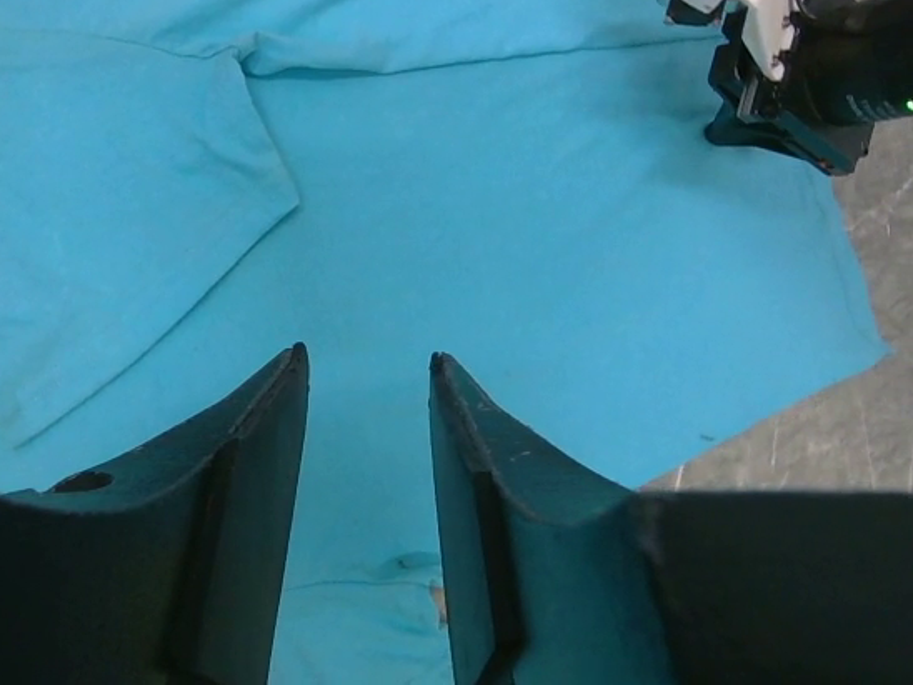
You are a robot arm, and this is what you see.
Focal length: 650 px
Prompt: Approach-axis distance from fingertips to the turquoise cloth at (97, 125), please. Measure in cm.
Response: 15.7 cm

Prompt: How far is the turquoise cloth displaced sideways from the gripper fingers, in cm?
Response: left 12.8 cm

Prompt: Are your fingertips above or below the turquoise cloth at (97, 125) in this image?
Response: below

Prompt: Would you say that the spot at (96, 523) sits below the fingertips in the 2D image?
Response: yes

